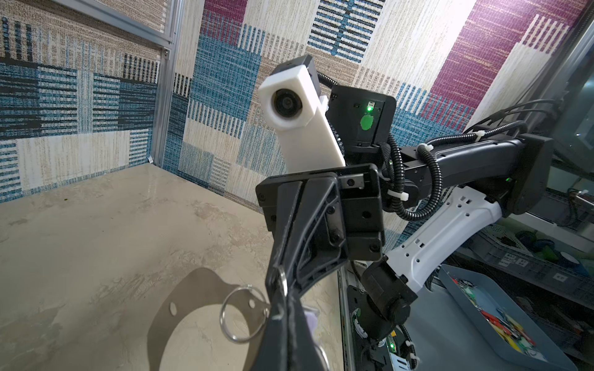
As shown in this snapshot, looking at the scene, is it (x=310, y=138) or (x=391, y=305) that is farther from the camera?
(x=391, y=305)

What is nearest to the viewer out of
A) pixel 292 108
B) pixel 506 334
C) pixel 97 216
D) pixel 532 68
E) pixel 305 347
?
pixel 305 347

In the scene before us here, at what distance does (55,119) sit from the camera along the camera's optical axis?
0.463m

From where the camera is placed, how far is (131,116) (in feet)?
2.095

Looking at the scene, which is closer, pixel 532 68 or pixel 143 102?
pixel 532 68

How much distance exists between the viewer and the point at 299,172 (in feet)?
0.580

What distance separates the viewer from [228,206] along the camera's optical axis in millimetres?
672

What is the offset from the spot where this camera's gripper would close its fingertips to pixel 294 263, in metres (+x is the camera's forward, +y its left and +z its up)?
(0.014, -0.004, 0.009)

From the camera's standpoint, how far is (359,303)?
483mm

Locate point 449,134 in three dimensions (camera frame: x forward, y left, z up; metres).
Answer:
(0.565, -0.442, 0.116)

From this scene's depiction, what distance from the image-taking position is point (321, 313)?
43.7 centimetres

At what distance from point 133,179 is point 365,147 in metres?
0.668

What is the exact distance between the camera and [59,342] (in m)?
0.264

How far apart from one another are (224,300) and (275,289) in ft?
1.158

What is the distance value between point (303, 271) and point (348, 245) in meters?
0.054

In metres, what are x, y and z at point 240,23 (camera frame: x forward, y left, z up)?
(0.595, 0.132, 0.418)

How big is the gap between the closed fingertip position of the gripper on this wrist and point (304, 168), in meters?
0.101

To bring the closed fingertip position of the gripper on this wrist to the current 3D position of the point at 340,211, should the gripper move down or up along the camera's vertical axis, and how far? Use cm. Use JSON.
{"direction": "up", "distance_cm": 3.0}

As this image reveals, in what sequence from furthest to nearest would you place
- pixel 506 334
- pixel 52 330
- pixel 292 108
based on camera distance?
pixel 506 334, pixel 52 330, pixel 292 108

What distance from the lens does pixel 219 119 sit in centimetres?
69.0

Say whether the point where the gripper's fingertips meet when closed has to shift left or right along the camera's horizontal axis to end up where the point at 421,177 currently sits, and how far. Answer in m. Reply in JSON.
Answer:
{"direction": "right", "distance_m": 0.165}

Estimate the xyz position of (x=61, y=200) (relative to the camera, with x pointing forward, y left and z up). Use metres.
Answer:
(0.459, 0.497, -0.043)

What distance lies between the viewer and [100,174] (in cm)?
60.3

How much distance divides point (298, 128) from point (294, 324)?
0.118 meters

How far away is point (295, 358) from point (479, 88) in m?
0.717

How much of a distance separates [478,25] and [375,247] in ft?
2.084

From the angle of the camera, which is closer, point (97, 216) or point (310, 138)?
point (310, 138)
